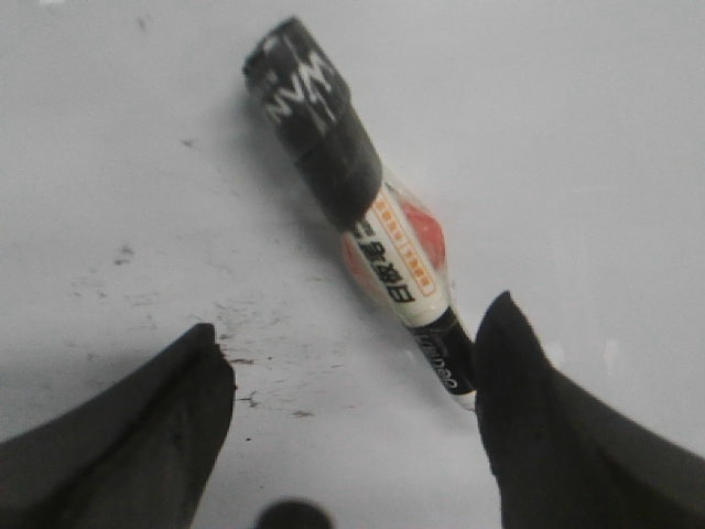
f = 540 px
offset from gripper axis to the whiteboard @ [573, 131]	Right: 2.5 inches, up: 1.8 inches.
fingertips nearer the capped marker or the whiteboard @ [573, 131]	The capped marker.
